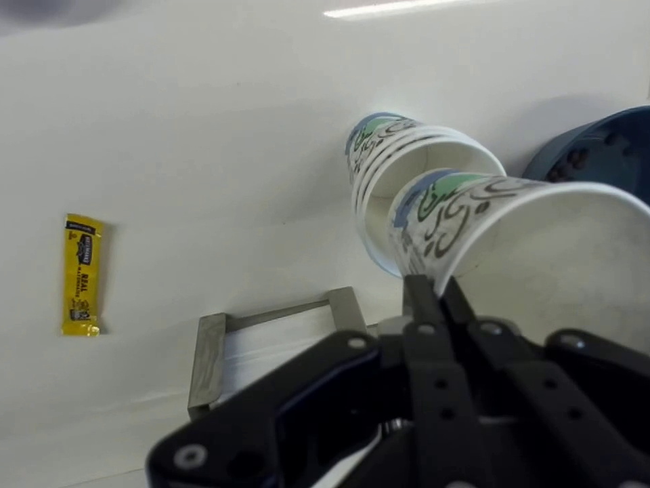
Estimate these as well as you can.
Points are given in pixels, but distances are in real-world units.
* **spatial distance pixel (261, 99) to pixel (607, 36):** 27.2 cm
* **camera proximity pixel (394, 461) vs pixel (261, 99):** pixel (394, 461)
* **distant one of pixel (389, 195), pixel (366, 25):** pixel (366, 25)
* **d(pixel (366, 25), pixel (226, 270)):** 22.1 cm
* **depth order pixel (46, 366) vs pixel (607, 36) - farther:** pixel (46, 366)
* **depth to pixel (226, 270):** 42.2 cm
